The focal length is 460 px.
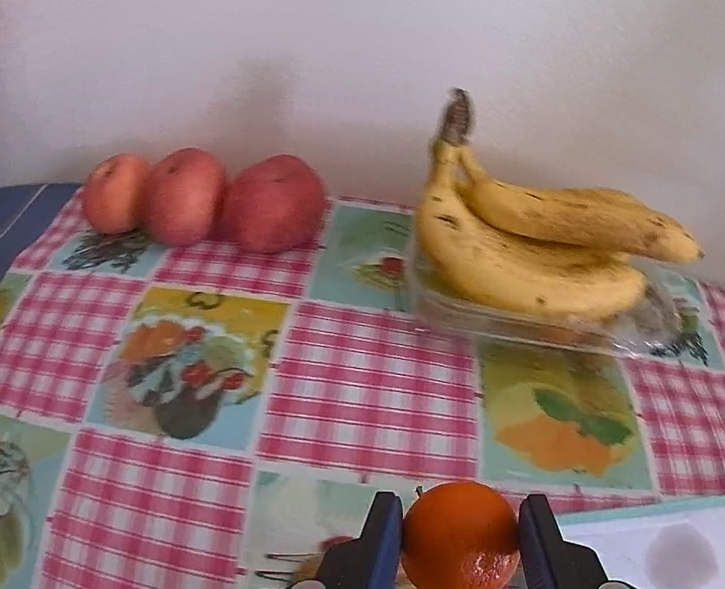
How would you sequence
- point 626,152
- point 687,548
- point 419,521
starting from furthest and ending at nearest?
point 626,152
point 687,548
point 419,521

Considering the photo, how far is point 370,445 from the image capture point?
244 millimetres

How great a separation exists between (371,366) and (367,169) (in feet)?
0.629

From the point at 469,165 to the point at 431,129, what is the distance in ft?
0.347

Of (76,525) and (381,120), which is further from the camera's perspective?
(381,120)

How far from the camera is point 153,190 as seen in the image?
0.330m

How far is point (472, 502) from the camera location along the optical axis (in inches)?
4.13

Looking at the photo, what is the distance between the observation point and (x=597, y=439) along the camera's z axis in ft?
0.816

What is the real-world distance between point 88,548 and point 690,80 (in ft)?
1.719

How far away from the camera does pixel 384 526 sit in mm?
91

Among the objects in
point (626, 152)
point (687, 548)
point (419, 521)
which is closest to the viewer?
point (419, 521)

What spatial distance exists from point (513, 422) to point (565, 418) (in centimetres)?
3.6

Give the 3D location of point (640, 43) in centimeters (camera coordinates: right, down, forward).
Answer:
(19.6, -21.0, 27.2)

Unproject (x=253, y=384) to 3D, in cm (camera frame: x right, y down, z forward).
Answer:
(-6.7, 5.1, 26.9)

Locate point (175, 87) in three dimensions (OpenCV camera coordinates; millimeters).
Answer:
(-175, -192, 366)

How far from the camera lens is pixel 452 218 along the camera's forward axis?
0.259 m

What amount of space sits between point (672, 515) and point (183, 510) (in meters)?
0.277

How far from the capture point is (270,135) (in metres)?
0.386

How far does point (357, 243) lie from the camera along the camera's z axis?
0.373 m

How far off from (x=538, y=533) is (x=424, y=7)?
1.134 feet

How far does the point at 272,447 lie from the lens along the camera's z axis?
24.1 cm

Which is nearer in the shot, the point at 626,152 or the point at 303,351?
the point at 303,351

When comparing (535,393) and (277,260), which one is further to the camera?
(277,260)
